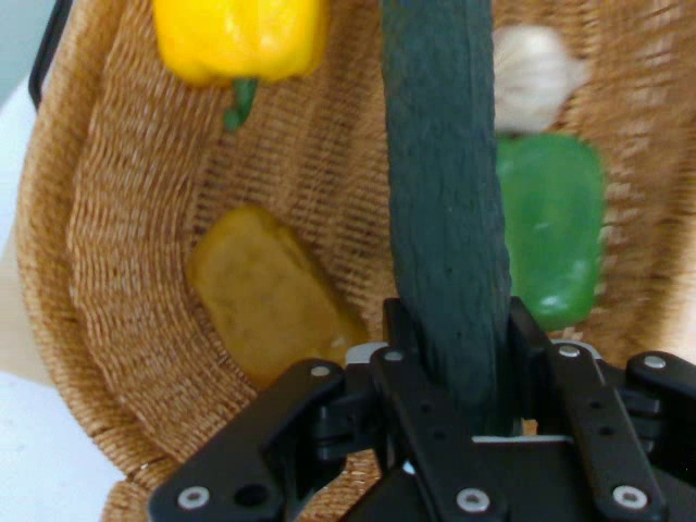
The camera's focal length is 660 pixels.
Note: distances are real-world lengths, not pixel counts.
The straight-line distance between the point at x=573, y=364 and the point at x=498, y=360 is 1.3 inches.
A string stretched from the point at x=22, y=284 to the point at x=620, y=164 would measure 10.3 inches.
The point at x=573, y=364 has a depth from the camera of 5.5 inches.
